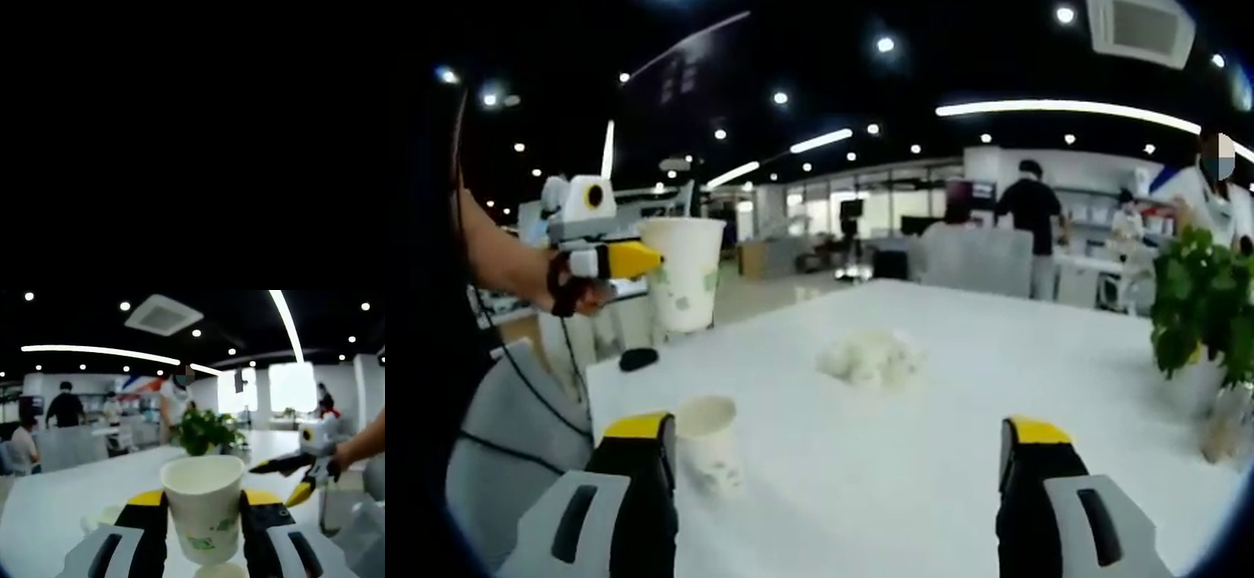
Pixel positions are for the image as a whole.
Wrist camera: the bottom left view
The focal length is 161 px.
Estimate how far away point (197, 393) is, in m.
6.851
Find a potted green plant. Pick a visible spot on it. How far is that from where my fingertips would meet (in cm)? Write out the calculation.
Where the fingertips would meet: at (196, 484), depth ≈ 12.4 cm
Potted green plant: at (204, 432), depth ≈ 74.5 cm
Forward = object depth - fingertip depth = 74.5 - 12.4 = 62.1 cm
Right of the fingertips ≈ 2.3 cm
Down from the fingertips ≈ -1.1 cm
Total distance = √(forward² + right² + down²) = √(62.1² + 2.3² + (-1.1)²) = 62.2 cm
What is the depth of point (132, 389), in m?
5.272
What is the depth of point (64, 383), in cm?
163.7
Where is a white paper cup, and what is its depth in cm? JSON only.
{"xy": [202, 506], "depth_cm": 8.1}
